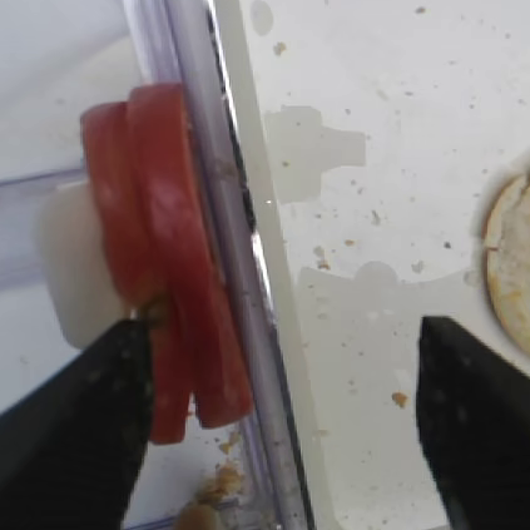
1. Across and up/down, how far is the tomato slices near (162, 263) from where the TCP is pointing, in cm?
left by 2.9, then up by 0.9
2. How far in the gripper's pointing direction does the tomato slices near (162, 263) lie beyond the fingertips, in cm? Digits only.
2.7
